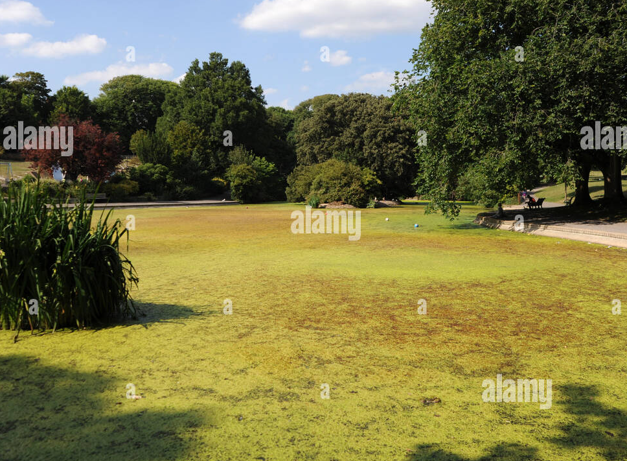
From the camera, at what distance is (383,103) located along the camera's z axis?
41.2 m

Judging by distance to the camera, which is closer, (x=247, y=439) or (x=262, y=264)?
(x=247, y=439)

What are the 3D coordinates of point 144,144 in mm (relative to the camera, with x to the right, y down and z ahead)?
(-14856, -7493, 45006)

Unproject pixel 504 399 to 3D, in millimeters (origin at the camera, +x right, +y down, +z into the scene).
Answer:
(1483, 1309, 3803)

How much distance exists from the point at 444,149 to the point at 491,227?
354 centimetres

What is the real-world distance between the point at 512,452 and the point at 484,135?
1479cm

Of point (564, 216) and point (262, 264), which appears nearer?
point (262, 264)

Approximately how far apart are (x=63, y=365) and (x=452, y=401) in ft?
11.4

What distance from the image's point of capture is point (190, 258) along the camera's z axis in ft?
37.8

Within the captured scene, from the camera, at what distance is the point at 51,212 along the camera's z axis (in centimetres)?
581

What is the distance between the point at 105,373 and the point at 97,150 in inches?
1438

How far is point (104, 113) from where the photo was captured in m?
69.5

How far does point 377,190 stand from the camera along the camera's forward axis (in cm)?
3626

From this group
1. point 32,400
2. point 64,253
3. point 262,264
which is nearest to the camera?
point 32,400

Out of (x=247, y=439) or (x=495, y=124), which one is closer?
(x=247, y=439)

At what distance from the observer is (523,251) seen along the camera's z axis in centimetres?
1218

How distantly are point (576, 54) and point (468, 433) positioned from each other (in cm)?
1593

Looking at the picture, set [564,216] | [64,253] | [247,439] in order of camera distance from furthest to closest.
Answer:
[564,216] > [64,253] > [247,439]

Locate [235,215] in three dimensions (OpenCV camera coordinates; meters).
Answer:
(-4.15, -0.77, 26.88)

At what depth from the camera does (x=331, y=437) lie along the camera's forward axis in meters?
3.20

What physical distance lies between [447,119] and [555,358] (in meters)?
14.5

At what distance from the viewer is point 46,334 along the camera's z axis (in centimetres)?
551

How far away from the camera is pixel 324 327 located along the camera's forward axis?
590 centimetres
